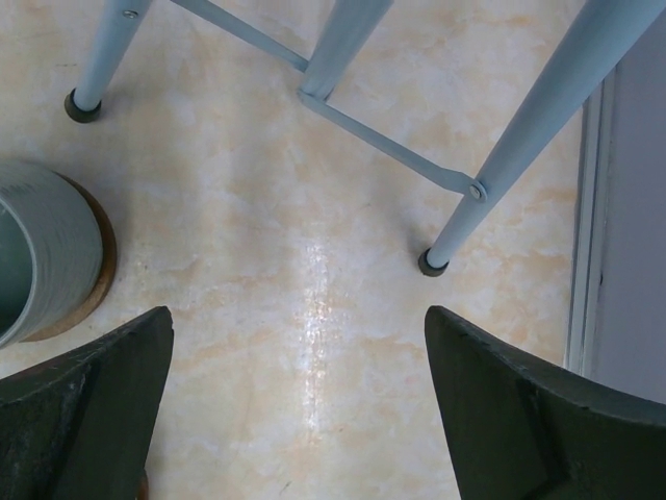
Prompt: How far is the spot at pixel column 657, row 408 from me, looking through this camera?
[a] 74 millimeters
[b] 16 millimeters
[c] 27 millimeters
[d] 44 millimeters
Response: a

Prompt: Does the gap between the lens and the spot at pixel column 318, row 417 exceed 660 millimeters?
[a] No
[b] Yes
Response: a

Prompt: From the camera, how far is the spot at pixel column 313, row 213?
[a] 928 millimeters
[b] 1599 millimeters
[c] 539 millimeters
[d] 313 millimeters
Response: d

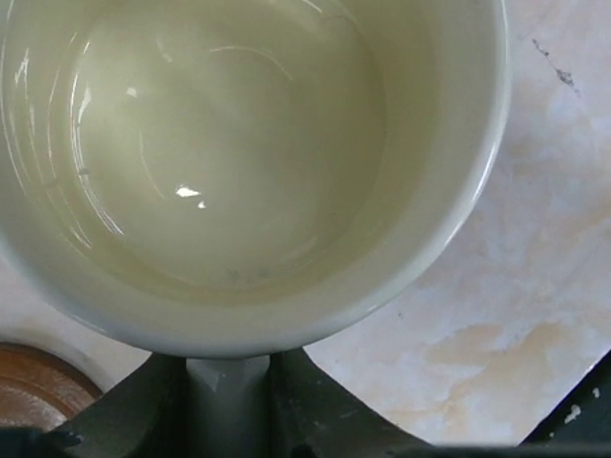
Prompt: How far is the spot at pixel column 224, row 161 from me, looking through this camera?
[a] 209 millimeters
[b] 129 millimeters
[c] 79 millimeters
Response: b

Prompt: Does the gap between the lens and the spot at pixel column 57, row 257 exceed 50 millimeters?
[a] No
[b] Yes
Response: b

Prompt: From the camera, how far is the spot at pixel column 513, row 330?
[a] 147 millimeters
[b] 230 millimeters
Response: b

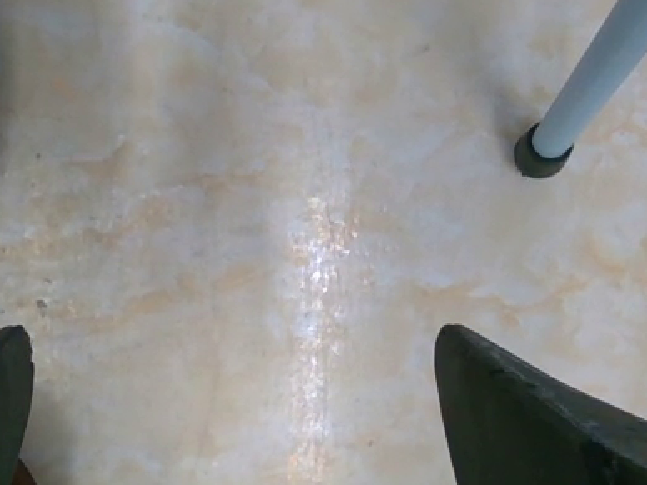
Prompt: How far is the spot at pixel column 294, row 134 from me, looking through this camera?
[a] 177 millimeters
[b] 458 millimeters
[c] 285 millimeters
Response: c

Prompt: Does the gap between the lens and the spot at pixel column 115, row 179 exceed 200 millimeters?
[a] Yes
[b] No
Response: a

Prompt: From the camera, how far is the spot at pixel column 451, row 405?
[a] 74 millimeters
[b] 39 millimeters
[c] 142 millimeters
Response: c

